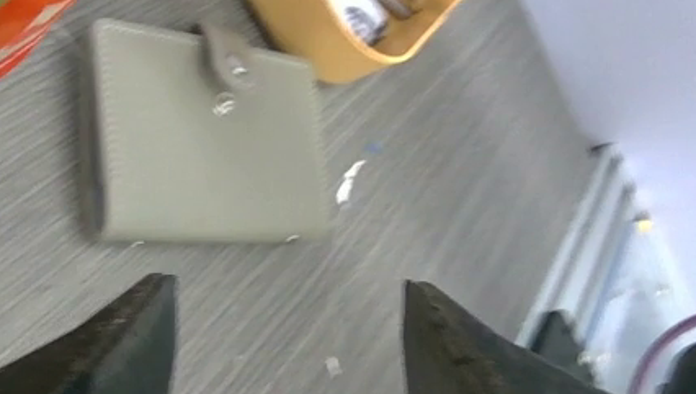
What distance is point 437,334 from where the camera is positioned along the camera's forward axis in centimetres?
10.9

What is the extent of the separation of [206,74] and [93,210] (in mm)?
71

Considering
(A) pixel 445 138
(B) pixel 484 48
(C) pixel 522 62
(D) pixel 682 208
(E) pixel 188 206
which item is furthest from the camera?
(D) pixel 682 208

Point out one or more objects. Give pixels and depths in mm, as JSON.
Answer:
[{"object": "holder", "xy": [203, 133], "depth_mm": 264}]

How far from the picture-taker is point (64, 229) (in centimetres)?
23.0

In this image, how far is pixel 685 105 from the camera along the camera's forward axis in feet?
1.885

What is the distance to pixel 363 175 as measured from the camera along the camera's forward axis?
36.1 centimetres

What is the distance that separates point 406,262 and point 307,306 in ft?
0.261

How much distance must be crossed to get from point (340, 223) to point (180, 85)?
0.366ft

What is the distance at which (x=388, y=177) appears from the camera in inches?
14.80

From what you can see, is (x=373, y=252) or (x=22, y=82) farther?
(x=373, y=252)

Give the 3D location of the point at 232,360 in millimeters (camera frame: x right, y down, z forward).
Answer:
(-45, 64, 271)

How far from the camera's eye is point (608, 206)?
599 mm

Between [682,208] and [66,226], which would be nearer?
[66,226]

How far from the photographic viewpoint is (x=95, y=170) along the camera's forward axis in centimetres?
23.5

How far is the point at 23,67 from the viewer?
0.231 metres

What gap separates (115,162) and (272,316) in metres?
0.098

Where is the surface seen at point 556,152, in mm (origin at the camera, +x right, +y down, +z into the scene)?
(157, -33, 551)
